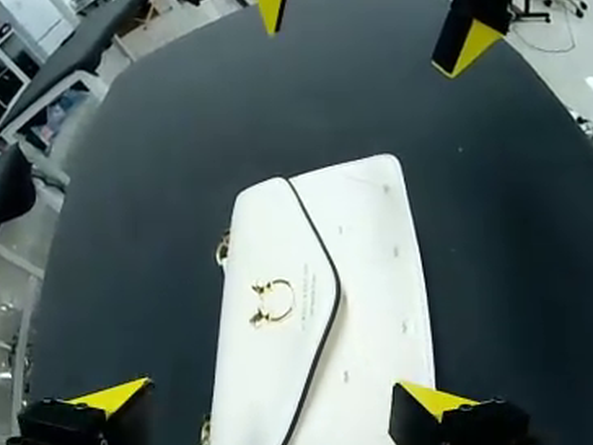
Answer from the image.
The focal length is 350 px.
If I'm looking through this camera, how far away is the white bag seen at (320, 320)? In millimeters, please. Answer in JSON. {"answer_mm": 183}
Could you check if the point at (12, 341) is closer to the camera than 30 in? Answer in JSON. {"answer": false}
